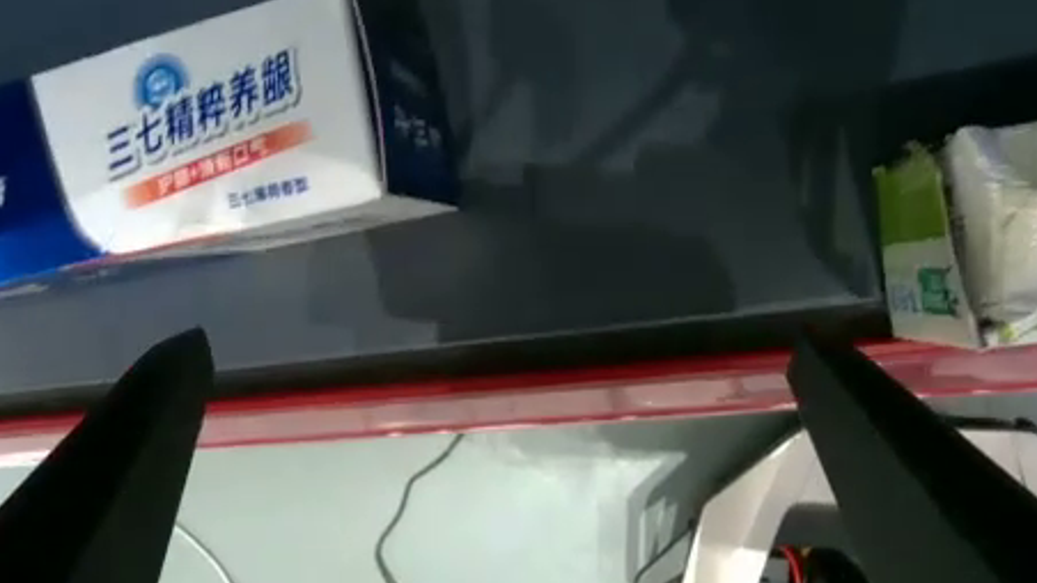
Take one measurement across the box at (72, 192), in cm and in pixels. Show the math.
Actual size ≈ 4.0 cm
Opposite edges: (46, 72), (88, 265)
Size in the image = √((88 - 46)² + (265 - 72)²) = 198 px
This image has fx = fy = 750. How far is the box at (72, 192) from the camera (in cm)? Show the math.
Depth = focal length · actual size / size in the image = 750 · 4.0 / 198 = 15.2 cm
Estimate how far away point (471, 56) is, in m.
0.187
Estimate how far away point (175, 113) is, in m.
0.144
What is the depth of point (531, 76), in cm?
18.4
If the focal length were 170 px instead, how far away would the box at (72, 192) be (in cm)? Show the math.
Depth = focal length · actual size / size in the image = 170 · 4.0 / 198 = 3.4 cm
